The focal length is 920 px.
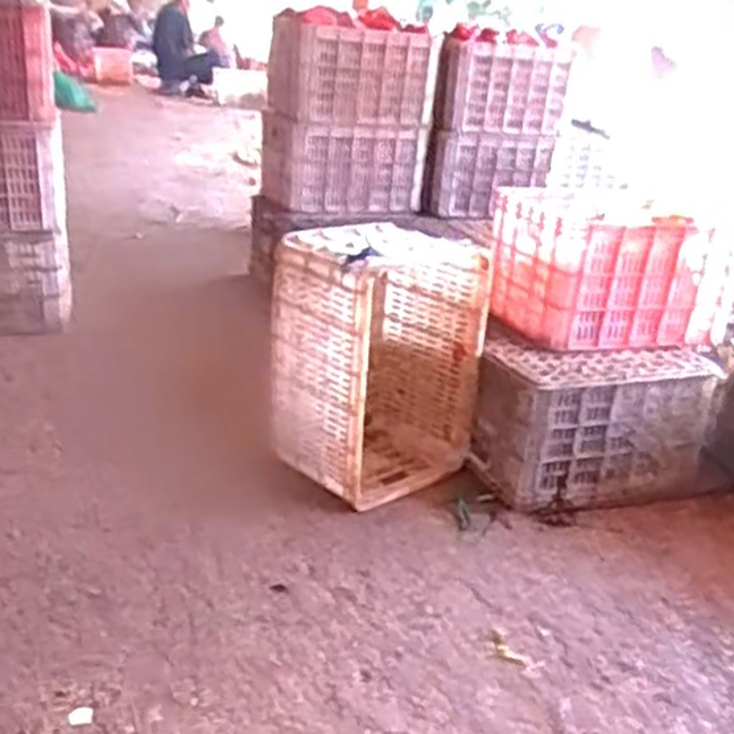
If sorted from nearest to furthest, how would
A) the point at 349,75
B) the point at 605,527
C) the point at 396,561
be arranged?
the point at 396,561
the point at 605,527
the point at 349,75

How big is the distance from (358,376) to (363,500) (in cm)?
25.9

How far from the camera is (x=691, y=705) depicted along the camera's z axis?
1335 millimetres

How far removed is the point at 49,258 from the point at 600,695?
1.760 meters

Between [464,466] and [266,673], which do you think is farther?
[464,466]

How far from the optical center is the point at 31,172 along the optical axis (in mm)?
2323

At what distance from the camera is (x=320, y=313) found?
1.750 metres

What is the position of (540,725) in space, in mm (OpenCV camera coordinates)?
(249, 515, 1264)

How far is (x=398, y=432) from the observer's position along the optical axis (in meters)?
2.044

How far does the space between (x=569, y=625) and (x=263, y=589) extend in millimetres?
516

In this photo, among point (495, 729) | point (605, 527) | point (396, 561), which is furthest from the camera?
point (605, 527)

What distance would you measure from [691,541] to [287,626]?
0.840 metres

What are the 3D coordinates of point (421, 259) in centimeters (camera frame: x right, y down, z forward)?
(10.7, -20.4, 179.0)

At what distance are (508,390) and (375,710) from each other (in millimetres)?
786

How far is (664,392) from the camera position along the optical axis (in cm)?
188.8

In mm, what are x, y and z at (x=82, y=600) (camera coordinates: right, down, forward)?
(-451, 370, 1439)

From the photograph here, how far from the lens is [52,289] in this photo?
244.9 cm

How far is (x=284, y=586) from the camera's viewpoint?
1.513m

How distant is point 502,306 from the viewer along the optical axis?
2020 mm

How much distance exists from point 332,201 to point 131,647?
1.749 m

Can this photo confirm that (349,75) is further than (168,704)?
Yes

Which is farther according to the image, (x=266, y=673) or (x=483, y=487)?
(x=483, y=487)

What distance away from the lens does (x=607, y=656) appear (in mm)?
1421
